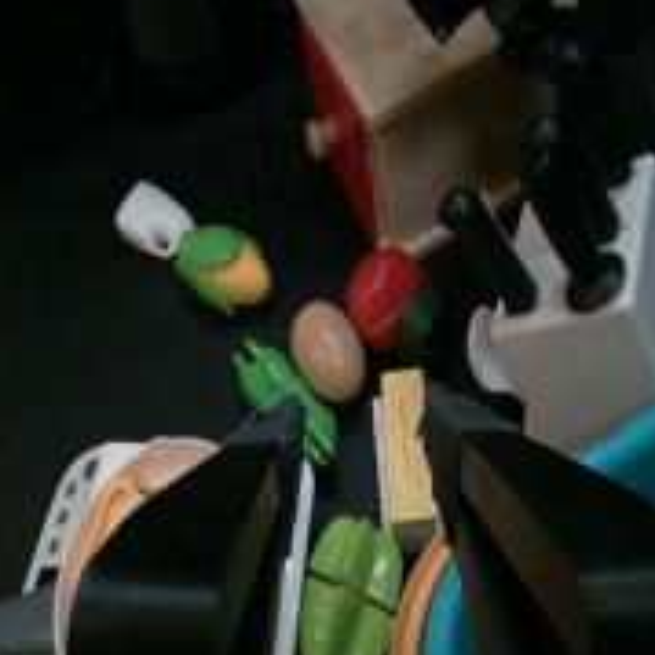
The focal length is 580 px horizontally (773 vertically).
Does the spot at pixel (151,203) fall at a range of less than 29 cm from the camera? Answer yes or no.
No.
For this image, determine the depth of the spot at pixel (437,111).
35.5 cm.
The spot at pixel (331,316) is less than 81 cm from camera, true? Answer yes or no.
Yes.
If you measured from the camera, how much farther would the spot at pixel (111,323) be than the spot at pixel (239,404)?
5.7 cm.
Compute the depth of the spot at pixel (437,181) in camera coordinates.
38.0 cm.
